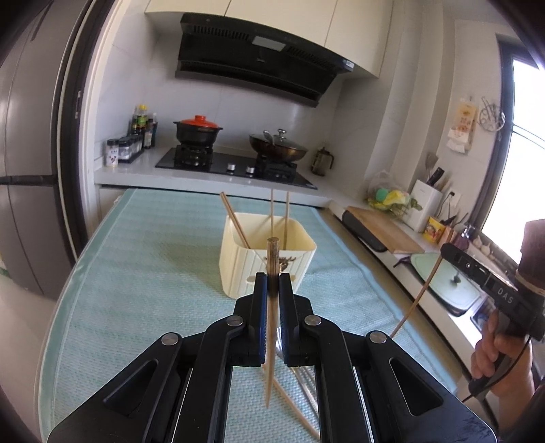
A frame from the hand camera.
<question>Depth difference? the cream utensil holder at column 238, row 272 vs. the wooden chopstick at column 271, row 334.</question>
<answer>With the wooden chopstick at column 271, row 334 set to zero depth, the cream utensil holder at column 238, row 272 sits at 0.242 m.</answer>
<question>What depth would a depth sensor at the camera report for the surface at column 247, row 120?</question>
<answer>Along the camera's viewing axis, the surface at column 247, row 120 is 1.192 m out.</answer>
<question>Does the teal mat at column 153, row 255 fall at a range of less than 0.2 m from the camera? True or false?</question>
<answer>false</answer>
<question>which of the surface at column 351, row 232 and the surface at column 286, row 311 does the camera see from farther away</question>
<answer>Between the surface at column 351, row 232 and the surface at column 286, row 311, the object deeper in the scene is the surface at column 351, row 232.</answer>
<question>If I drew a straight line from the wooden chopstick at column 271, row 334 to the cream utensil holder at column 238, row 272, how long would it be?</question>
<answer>The distance separating the wooden chopstick at column 271, row 334 and the cream utensil holder at column 238, row 272 is roughly 0.249 m.</answer>
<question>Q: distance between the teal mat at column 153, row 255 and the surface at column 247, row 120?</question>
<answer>Taking depth into account, the teal mat at column 153, row 255 and the surface at column 247, row 120 are 1.060 m apart.</answer>
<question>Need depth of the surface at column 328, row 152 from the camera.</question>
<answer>The surface at column 328, row 152 is at a depth of 1.292 m.</answer>
